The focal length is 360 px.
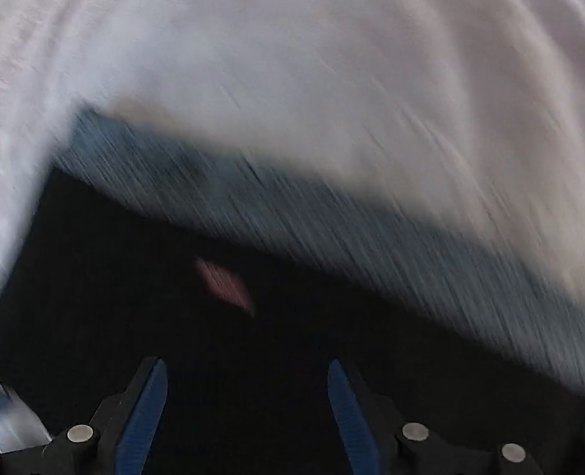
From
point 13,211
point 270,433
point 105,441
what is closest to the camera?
point 105,441

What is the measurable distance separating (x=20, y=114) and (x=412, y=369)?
315 mm

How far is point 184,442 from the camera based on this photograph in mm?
157

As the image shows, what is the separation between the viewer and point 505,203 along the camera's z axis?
150mm

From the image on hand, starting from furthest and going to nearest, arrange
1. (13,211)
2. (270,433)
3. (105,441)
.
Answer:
(13,211)
(270,433)
(105,441)

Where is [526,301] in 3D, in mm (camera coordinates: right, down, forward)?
(113, 27, 142)

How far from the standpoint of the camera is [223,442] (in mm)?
155

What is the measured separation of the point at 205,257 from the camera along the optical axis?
172 millimetres

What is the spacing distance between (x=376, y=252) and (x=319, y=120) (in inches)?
2.80

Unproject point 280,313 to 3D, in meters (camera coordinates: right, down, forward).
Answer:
(-0.005, 0.035, 0.163)

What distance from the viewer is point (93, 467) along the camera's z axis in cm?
6.0

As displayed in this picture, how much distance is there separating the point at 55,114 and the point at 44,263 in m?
0.106

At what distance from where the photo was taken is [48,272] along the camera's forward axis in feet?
0.611

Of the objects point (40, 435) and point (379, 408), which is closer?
point (379, 408)

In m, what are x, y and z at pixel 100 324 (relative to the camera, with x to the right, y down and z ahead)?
(-0.107, 0.047, 0.175)

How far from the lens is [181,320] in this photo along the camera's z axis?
169 millimetres

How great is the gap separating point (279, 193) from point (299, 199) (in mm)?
10

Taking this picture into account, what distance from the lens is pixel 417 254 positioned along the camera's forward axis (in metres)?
0.157

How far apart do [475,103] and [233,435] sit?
0.209m

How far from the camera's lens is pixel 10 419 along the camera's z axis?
17.3cm

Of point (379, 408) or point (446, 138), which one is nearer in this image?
point (379, 408)

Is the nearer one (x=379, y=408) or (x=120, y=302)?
(x=379, y=408)

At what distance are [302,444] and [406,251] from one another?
10.3 centimetres
